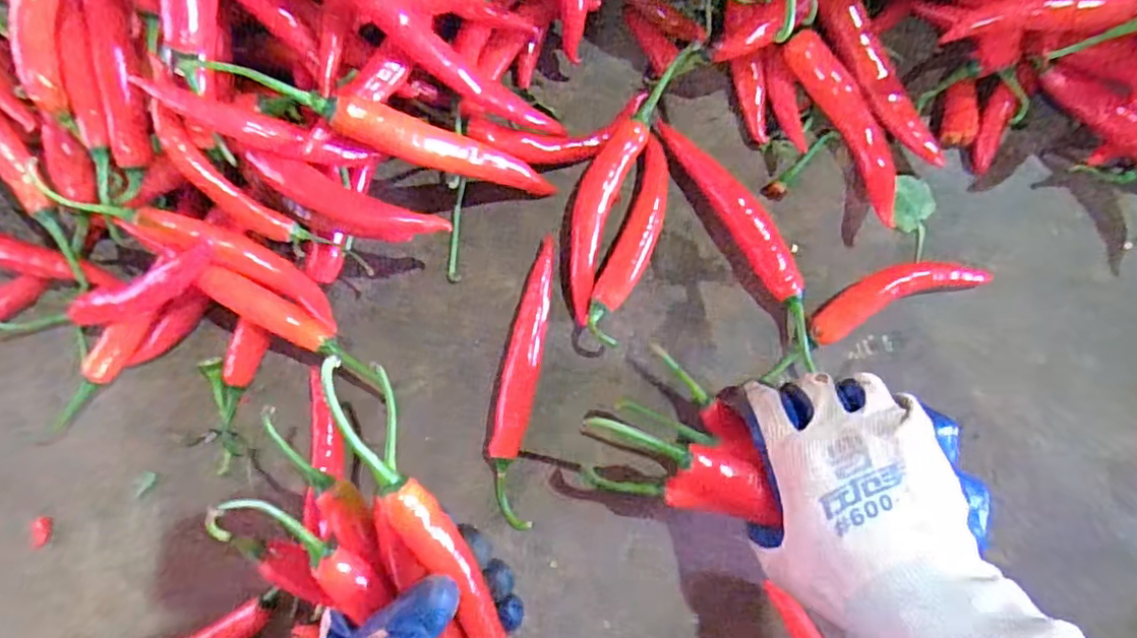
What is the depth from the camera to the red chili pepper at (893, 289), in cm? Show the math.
Opposite edges: (812, 340), (989, 271)
True size parallel to the image plane: about 10.8 cm
Size in the image = sqrt((989 - 812)^2 + (340 - 271)^2) = 190 px
Focal length: about 630 px
Depth = focal length * true size / size in the image = 630 * 10.8 / 190 = 35.8 cm
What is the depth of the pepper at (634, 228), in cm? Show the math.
Opposite edges: (666, 156), (598, 340)
True size parallel to the image plane: about 11.5 cm
Size in the image = sqrt((666 - 598)^2 + (340 - 156)^2) = 196 px
Depth = focal length * true size / size in the image = 630 * 11.5 / 196 = 37.0 cm
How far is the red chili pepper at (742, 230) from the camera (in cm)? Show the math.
Opposite edges: (662, 120), (775, 378)
True size parallel to the image plane: about 16.4 cm
Size in the image = sqrt((775 - 662)^2 + (378 - 120)^2) = 282 px
Depth = focal length * true size / size in the image = 630 * 16.4 / 282 = 36.6 cm
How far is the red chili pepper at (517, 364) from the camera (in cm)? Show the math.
Opposite edges: (545, 236), (517, 530)
True size parallel to the image plane: about 17.2 cm
Size in the image = sqrt((545 - 517)^2 + (530 - 236)^2) = 295 px
Depth = focal length * true size / size in the image = 630 * 17.2 / 295 = 36.7 cm
